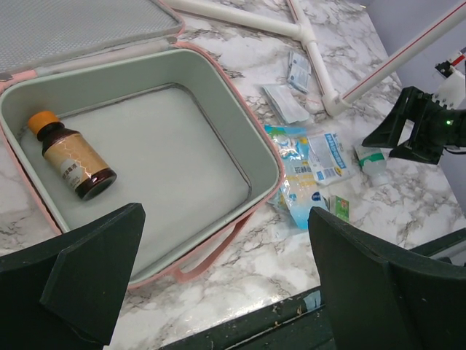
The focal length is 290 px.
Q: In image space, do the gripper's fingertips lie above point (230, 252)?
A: yes
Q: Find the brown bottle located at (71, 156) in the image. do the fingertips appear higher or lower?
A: lower
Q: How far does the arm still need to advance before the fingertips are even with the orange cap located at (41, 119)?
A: approximately 15.3 cm
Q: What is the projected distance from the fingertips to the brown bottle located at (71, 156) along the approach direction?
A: approximately 12.0 cm
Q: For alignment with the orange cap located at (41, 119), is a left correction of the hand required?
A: yes
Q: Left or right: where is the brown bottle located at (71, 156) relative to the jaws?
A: left
